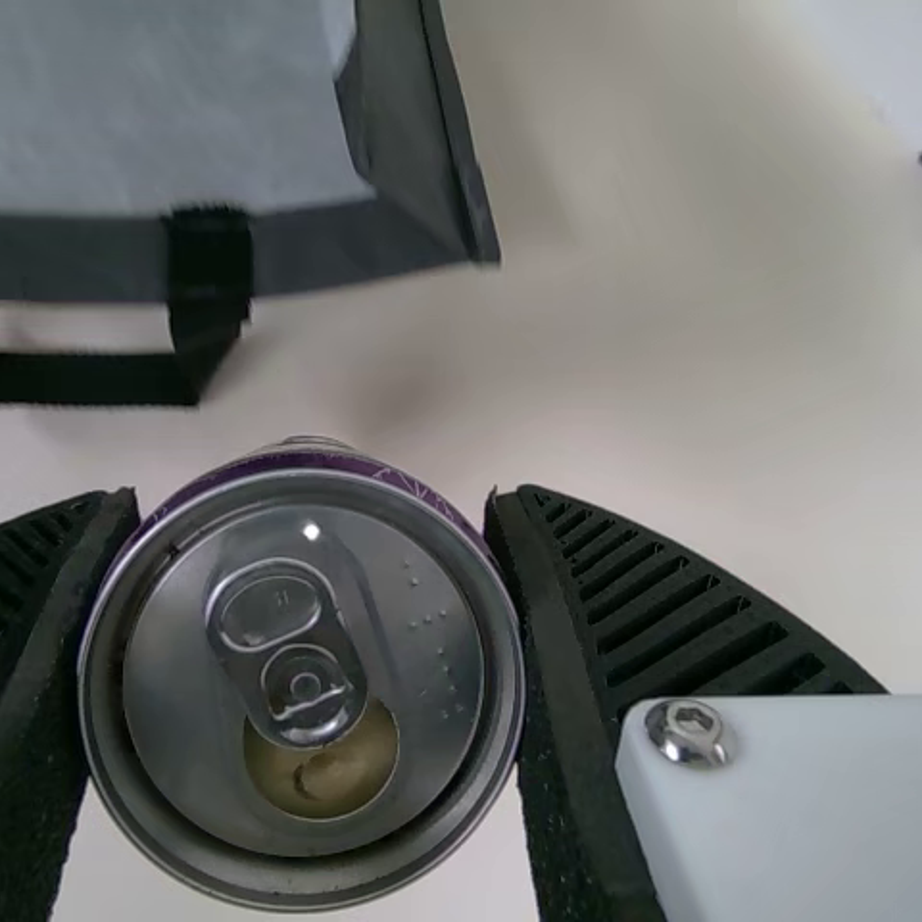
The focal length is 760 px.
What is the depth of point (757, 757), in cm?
6.2
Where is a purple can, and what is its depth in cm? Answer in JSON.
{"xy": [302, 657], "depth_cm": 9.0}
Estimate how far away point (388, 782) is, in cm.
9.3
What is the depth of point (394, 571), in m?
0.096
